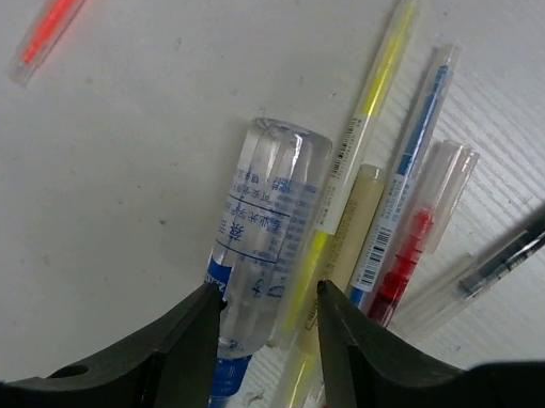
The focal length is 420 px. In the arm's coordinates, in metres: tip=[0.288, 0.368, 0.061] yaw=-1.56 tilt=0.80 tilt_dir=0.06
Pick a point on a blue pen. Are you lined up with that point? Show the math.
Blue pen: pixel (432, 96)
Spot straight below the gripper: (270, 286)
Gap right in the picture ~ 0.063 m
Gap up in the picture ~ 0.072 m
Picture right, in the arm's axes = (cos(yaw), sin(yaw)) = (cos(-1.56), sin(-1.56)) = (0.011, -1.000)
Picture up, in the arm's axes = (-sin(yaw), cos(yaw)) = (1.000, 0.011)
Move = gap right * picture right + gap up * picture up = 0.063 * (0.011, -1.000) + 0.072 * (1.000, 0.011) = (0.073, -0.062) m
Goal = tip + move = (0.288, 0.368) + (0.073, -0.062) = (0.361, 0.306) m
Distance to move = sqrt(0.073**2 + (-0.062)**2) = 0.096 m
Lined up (within 0.02 m)? 0.096 >= 0.02, so no
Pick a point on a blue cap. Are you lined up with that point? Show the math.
Blue cap: pixel (230, 371)
Spot straight below the gripper: (270, 286)
Gap right in the picture ~ -0.016 m
Gap up in the picture ~ -0.033 m
Picture right, in the arm's axes = (cos(yaw), sin(yaw)) = (cos(-1.56), sin(-1.56)) = (0.011, -1.000)
Picture up, in the arm's axes = (-sin(yaw), cos(yaw)) = (1.000, 0.011)
Move = gap right * picture right + gap up * picture up = -0.016 * (0.011, -1.000) + (-0.033) * (1.000, 0.011) = (-0.033, 0.016) m
Goal = tip + move = (0.288, 0.368) + (-0.033, 0.016) = (0.255, 0.384) m
Distance to move = sqrt((-0.033)**2 + 0.016**2) = 0.037 m
Lined up (within 0.02 m)? 0.037 >= 0.02, so no
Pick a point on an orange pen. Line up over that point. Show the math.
Orange pen: pixel (63, 14)
Spot straight below the gripper: (270, 286)
Gap right in the picture ~ -0.085 m
Gap up in the picture ~ 0.110 m
Picture right, in the arm's axes = (cos(yaw), sin(yaw)) = (cos(-1.56), sin(-1.56)) = (0.011, -1.000)
Picture up, in the arm's axes = (-sin(yaw), cos(yaw)) = (1.000, 0.011)
Move = gap right * picture right + gap up * picture up = -0.085 * (0.011, -1.000) + 0.110 * (1.000, 0.011) = (0.109, 0.086) m
Goal = tip + move = (0.288, 0.368) + (0.109, 0.086) = (0.397, 0.454) m
Distance to move = sqrt(0.109**2 + 0.086**2) = 0.139 m
Lined up to begin with (within 0.02 m)? 0.139 >= 0.02, so no
